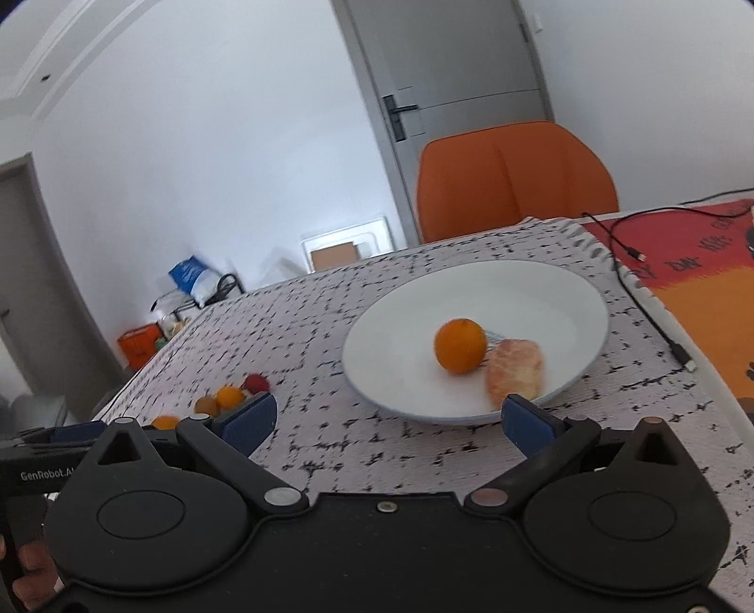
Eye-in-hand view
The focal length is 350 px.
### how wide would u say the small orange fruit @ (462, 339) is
4 centimetres.

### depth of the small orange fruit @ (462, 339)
24 centimetres.

